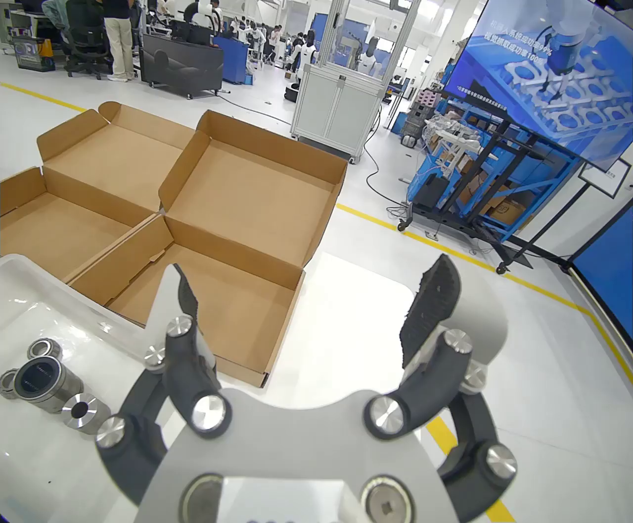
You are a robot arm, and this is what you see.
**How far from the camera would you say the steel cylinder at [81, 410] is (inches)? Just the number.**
9.8

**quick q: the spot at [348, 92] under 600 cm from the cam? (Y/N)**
Y.

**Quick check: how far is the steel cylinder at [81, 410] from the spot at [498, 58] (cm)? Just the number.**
231.5

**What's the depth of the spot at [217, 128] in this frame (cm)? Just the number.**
50.0

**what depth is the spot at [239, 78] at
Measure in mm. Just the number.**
4193

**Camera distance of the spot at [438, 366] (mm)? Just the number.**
70

